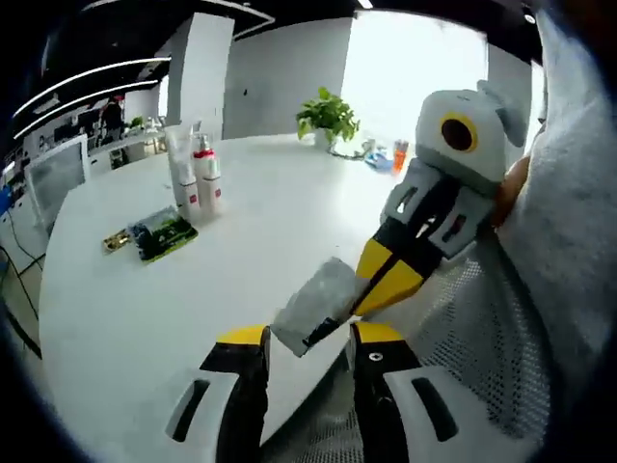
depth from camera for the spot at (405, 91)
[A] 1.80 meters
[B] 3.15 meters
[A]
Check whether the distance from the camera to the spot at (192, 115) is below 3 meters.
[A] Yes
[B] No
[A]
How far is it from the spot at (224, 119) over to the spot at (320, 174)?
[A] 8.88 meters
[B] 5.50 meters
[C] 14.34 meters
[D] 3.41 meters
[D]
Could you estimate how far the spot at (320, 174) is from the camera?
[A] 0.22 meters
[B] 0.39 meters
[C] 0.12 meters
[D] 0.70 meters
[D]
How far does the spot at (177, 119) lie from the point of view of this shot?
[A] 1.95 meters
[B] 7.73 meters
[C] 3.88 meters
[A]
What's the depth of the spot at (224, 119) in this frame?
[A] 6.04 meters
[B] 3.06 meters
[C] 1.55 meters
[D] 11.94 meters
[B]
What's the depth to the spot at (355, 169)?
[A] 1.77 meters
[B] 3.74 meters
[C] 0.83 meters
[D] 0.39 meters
[C]
